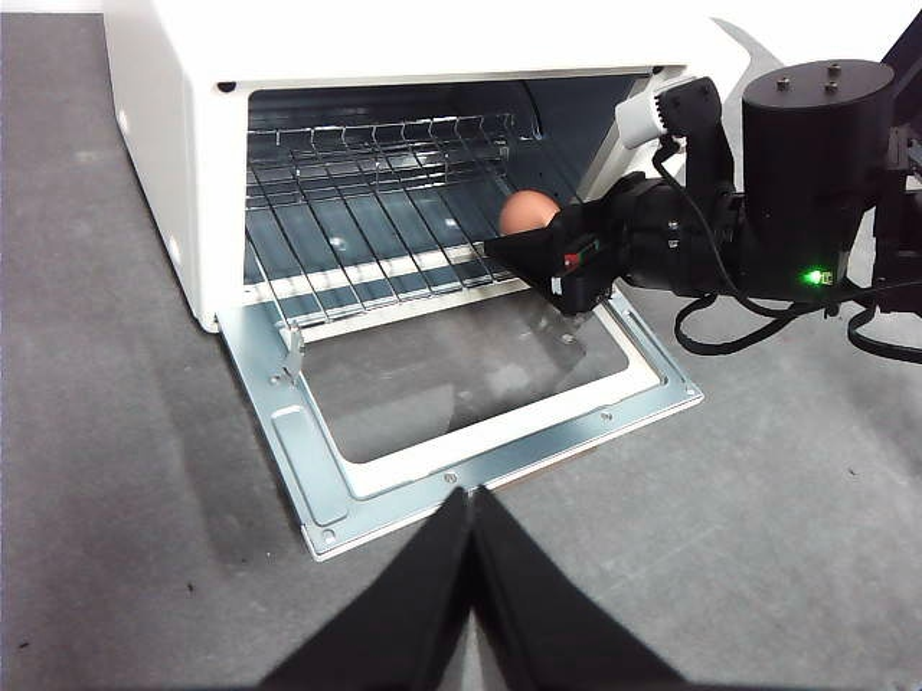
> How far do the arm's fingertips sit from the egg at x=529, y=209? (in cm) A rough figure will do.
38 cm.
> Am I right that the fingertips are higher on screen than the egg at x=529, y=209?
No.
